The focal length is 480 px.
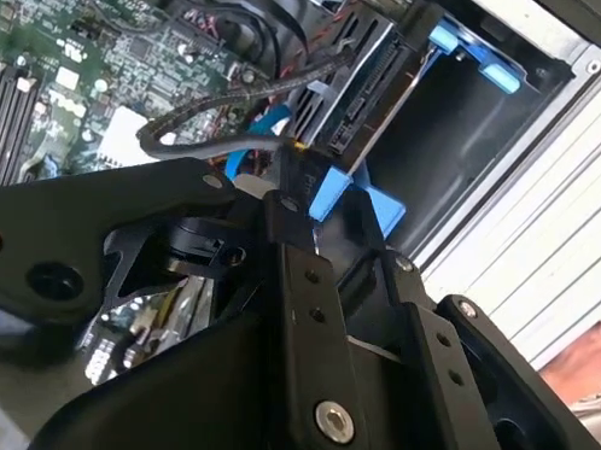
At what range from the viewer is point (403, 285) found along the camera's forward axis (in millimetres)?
116

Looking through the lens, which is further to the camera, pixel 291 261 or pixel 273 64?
pixel 273 64

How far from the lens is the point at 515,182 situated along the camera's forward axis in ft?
1.23

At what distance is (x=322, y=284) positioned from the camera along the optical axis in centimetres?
9.5

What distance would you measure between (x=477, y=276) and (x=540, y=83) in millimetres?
263

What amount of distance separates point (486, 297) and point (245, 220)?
37.2 centimetres

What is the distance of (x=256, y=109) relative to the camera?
0.33 metres

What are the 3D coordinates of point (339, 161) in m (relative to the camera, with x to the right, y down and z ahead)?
(0.018, -0.029, 0.213)

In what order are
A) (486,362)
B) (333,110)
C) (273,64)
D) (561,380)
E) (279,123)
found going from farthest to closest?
(561,380) → (273,64) → (279,123) → (333,110) → (486,362)

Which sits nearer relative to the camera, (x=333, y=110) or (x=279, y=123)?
(x=333, y=110)

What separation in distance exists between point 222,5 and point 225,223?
231 mm

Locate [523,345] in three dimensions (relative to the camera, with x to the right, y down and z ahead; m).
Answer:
(0.217, 0.118, 0.467)

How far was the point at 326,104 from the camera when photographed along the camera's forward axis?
0.22 meters

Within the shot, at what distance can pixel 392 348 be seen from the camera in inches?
4.02

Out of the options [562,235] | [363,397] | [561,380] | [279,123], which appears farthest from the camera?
[561,380]

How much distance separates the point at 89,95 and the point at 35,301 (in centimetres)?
30.8

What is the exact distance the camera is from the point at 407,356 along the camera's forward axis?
9.5 centimetres

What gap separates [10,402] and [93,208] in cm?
3.5

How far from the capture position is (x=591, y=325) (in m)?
0.45

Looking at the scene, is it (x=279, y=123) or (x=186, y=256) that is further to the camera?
(x=279, y=123)

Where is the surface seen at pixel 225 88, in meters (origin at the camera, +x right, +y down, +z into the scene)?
(-0.052, -0.094, 0.328)

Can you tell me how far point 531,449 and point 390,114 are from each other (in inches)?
5.62

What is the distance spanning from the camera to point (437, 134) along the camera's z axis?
0.851ft
